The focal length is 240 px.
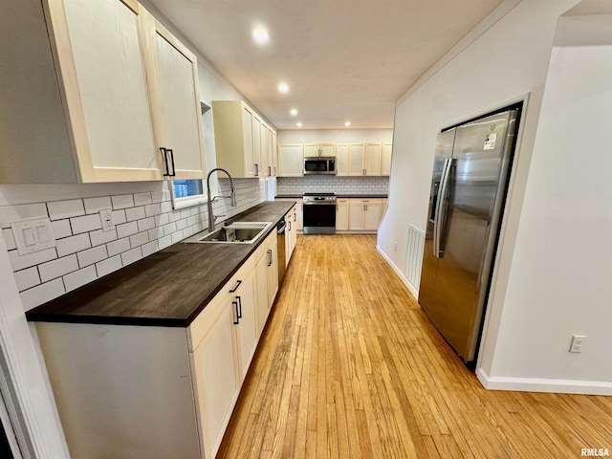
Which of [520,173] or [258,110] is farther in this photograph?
[258,110]

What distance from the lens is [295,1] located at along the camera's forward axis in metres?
1.57

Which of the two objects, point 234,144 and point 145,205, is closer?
point 145,205

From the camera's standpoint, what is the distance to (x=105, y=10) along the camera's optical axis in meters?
0.98

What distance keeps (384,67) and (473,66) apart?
3.04 ft

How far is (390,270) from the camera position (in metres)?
3.78

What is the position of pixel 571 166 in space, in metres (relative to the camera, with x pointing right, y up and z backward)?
(1.49, 0.35, -1.36)

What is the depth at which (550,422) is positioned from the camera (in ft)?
4.75

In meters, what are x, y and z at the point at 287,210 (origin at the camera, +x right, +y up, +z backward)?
(-0.28, 0.28, -3.63)

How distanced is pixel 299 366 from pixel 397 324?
1100 millimetres

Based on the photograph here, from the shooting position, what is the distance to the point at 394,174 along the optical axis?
3898 mm

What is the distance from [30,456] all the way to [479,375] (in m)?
2.49

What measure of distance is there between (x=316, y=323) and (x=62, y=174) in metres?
2.16

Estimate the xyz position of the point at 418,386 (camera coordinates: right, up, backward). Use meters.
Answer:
(0.79, -1.11, -1.71)

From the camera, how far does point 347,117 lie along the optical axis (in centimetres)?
480

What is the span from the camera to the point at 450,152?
2051 millimetres

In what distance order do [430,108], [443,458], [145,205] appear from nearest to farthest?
[443,458] → [145,205] → [430,108]

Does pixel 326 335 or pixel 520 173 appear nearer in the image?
pixel 520 173

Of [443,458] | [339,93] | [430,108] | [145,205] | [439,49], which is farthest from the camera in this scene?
[339,93]

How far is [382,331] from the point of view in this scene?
7.59 feet

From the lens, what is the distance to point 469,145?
1.81 m

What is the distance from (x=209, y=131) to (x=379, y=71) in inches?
77.3

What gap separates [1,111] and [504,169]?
2.38m
